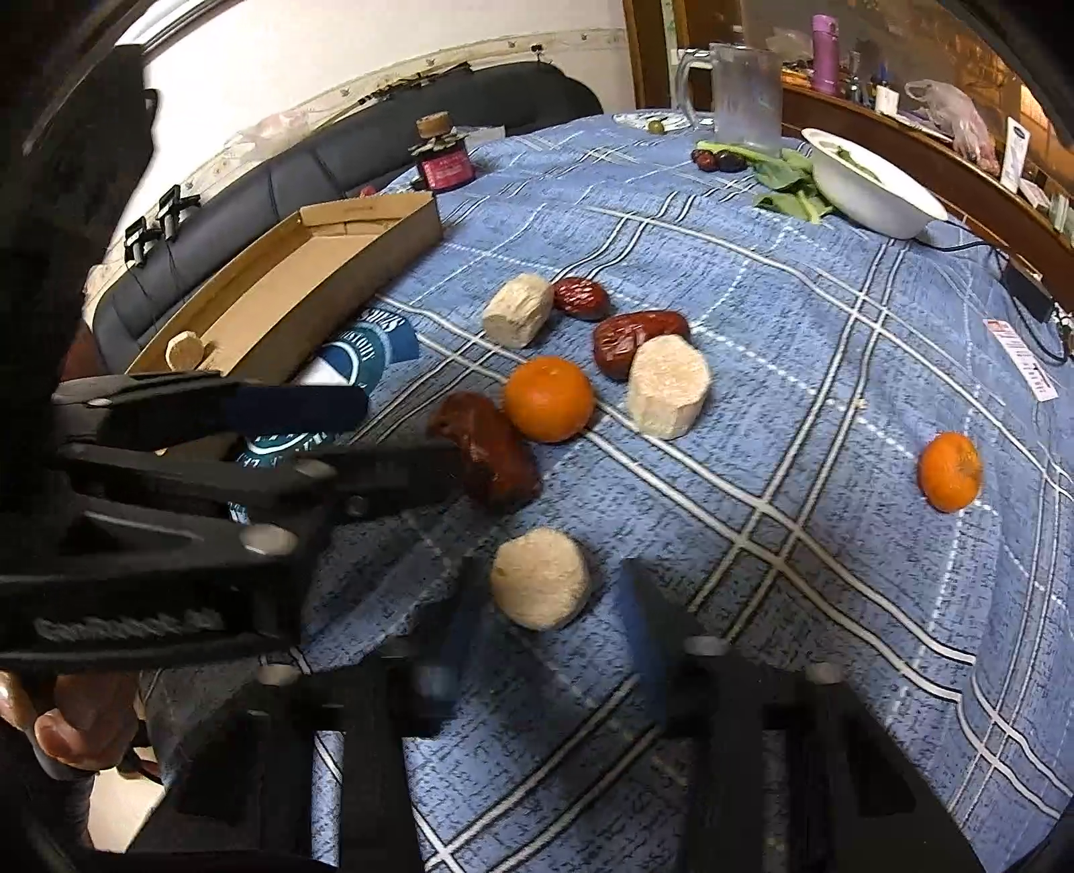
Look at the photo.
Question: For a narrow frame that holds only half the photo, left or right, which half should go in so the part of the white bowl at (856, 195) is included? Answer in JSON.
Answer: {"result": "right"}

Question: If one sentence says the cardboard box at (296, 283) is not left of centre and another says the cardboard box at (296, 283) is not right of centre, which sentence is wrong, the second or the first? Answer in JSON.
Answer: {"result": "the first"}

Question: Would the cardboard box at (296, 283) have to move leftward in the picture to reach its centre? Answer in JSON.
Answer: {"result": "no"}

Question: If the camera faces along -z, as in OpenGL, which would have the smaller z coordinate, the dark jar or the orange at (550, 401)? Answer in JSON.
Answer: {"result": "the dark jar"}

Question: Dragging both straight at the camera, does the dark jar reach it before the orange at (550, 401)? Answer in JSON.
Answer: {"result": "no"}

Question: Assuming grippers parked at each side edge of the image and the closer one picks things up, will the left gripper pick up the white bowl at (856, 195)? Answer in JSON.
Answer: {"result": "no"}

